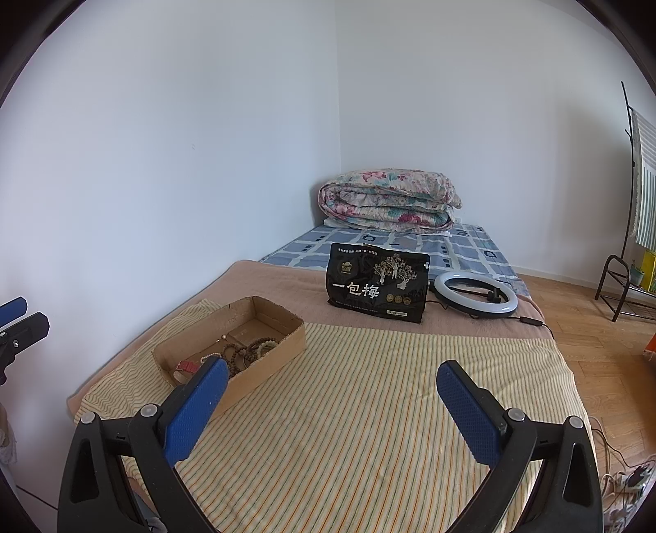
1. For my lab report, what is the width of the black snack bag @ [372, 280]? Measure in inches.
6.0 inches.
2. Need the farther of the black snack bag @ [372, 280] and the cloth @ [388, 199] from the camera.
The cloth.
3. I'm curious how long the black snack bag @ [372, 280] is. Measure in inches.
9.2 inches.
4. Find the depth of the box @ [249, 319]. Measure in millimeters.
545 millimeters.
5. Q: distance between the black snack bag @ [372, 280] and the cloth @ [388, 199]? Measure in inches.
31.5 inches.
